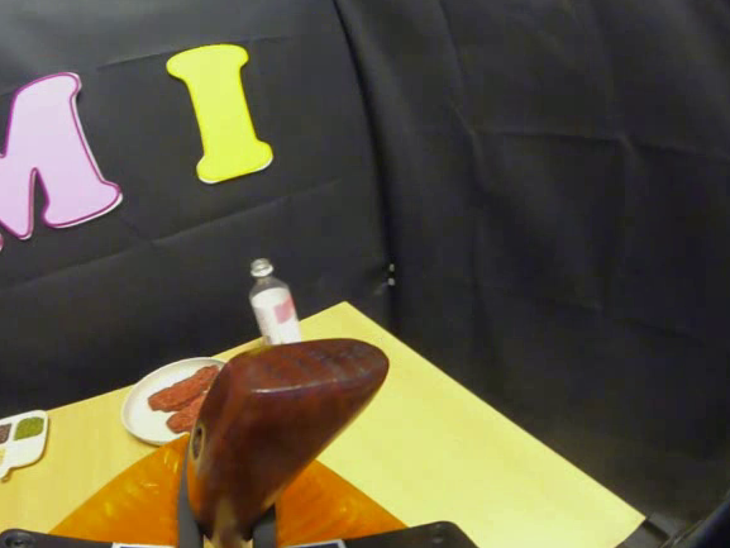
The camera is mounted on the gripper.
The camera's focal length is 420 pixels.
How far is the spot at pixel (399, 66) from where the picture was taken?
78.3cm.
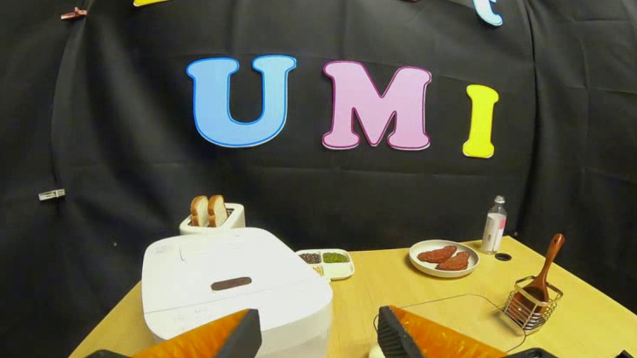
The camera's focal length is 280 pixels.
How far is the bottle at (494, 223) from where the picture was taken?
67.9cm.
